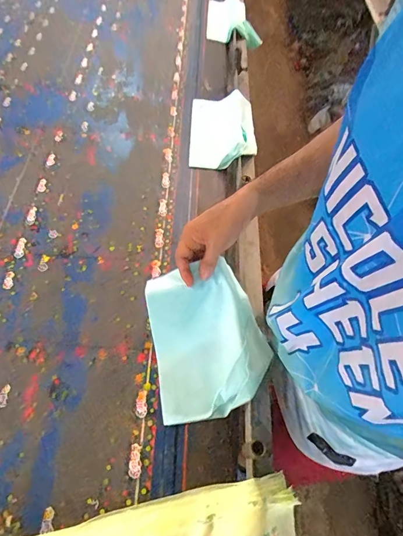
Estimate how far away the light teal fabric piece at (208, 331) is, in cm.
55.5
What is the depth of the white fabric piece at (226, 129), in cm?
85.1
